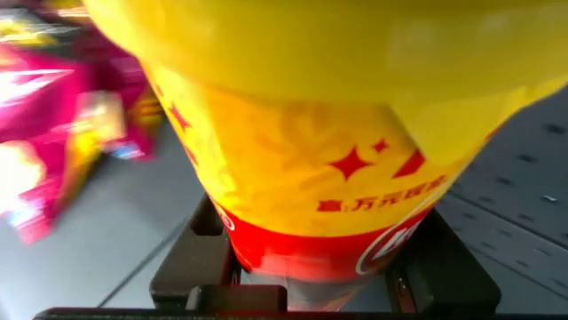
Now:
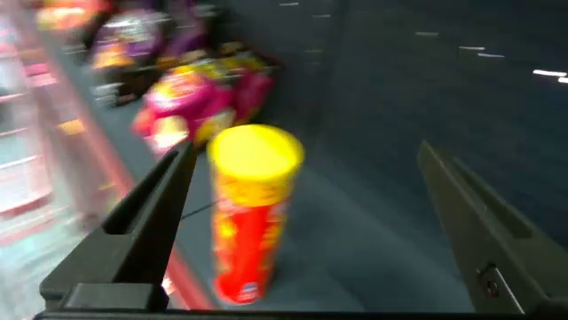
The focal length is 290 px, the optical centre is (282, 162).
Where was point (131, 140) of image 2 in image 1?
out of view
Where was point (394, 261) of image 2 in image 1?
out of view
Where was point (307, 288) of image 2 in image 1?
out of view
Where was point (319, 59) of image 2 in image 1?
out of view
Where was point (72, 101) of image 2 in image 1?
out of view
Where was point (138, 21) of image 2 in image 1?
out of view
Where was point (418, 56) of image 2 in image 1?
out of view
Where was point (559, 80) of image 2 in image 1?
out of view
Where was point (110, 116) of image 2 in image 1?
out of view
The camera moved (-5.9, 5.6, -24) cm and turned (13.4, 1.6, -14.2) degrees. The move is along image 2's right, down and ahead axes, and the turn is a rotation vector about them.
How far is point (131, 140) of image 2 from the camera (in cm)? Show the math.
Same point in image 1: out of view, so can't triangulate
Depth ≈ 55.9 cm
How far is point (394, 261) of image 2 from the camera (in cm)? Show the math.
Same point in image 1: out of view, so can't triangulate
Depth ≈ 42.5 cm
